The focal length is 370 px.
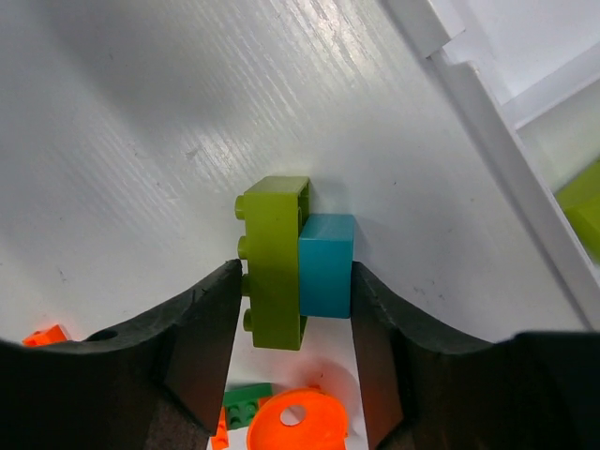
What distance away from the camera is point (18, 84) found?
0.160 metres

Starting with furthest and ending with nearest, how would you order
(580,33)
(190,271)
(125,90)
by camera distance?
(190,271) > (125,90) > (580,33)

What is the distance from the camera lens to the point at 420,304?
16.6cm

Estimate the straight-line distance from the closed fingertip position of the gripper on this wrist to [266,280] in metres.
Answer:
0.016

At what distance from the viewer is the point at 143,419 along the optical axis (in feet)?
0.213

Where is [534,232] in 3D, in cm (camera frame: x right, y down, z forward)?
(9.1, 0.4, 14.7)

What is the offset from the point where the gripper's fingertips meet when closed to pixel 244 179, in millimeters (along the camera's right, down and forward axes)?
(-22, -37, 10)

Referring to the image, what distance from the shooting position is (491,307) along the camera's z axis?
0.162 m

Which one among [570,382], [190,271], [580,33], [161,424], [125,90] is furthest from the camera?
[190,271]

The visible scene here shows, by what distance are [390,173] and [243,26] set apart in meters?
0.081

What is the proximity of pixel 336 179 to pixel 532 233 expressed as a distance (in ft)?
0.271

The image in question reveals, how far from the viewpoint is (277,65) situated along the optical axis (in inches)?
5.64

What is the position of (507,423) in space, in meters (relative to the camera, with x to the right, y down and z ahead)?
(0.020, 0.020, 0.036)

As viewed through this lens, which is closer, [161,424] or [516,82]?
[161,424]

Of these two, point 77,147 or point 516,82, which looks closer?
point 516,82

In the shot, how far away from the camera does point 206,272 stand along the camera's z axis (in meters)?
0.175

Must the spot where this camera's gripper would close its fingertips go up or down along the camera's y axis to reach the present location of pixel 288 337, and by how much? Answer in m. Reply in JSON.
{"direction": "down", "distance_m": 0.025}

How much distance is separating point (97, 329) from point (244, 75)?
0.500 feet

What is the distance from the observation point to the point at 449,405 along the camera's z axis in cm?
5.0

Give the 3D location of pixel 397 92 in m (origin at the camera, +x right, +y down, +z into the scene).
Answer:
(0.034, -0.050, 0.140)

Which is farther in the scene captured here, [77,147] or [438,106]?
[77,147]

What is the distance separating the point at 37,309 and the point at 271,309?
0.144 m

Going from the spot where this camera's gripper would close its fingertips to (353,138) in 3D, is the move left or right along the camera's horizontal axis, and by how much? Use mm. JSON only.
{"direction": "right", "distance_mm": 24}

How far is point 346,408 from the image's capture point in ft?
0.617

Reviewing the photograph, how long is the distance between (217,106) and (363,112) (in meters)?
0.059

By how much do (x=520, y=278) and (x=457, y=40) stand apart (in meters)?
0.100

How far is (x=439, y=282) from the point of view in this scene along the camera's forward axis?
0.161 metres
